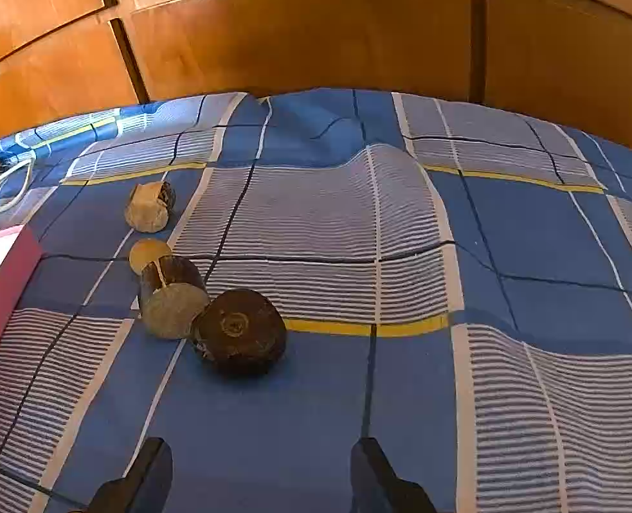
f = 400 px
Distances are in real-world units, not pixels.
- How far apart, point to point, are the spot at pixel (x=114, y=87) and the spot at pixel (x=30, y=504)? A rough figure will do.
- 47cm
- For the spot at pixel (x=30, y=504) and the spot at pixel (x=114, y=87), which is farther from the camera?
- the spot at pixel (x=114, y=87)
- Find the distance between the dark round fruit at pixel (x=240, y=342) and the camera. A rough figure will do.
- 16cm
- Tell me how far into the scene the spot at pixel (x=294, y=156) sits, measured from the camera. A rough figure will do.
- 31cm
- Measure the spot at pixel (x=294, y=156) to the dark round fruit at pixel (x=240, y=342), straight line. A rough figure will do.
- 19cm
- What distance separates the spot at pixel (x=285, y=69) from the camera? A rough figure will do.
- 41cm
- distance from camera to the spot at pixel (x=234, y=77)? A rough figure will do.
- 42cm
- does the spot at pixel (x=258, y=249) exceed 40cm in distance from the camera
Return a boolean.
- false
